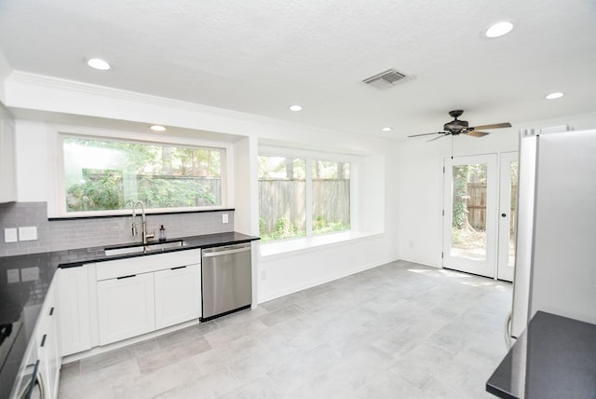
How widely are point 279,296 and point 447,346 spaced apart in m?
2.07

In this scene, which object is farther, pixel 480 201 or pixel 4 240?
pixel 480 201

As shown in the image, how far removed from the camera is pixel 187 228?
138 inches

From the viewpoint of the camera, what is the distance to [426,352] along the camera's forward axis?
2.53 meters

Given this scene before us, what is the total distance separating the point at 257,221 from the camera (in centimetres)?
363

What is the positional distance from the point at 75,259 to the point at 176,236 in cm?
111

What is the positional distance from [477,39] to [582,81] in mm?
1583

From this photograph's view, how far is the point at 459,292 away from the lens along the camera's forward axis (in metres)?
3.94

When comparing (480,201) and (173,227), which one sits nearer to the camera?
(173,227)

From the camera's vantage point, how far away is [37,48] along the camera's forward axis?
5.94 ft

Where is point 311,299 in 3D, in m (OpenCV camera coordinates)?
(0.18, 1.35, 3.74)

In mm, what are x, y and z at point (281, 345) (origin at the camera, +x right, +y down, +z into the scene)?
(-157, 1403, 2664)

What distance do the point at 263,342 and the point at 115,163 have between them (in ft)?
8.20

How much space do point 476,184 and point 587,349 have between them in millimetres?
4197

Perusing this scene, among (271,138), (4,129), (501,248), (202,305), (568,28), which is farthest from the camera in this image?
(501,248)

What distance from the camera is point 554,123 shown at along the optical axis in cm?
385

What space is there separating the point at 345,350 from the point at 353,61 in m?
2.47

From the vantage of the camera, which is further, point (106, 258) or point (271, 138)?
point (271, 138)

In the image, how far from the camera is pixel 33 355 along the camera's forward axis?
3.99 feet

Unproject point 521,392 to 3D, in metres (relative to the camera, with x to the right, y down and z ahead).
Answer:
(0.64, 0.55, 0.79)

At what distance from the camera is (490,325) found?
118 inches

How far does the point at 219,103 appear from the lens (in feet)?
9.69

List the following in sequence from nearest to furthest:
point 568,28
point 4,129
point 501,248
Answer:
point 568,28, point 4,129, point 501,248
